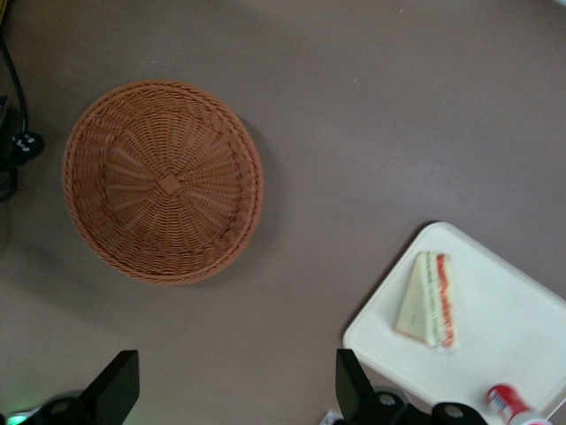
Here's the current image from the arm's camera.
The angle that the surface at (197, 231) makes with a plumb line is 89 deg.
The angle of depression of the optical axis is 80 deg.
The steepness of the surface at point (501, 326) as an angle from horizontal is 1 deg.
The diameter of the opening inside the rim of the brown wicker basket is 272 mm.
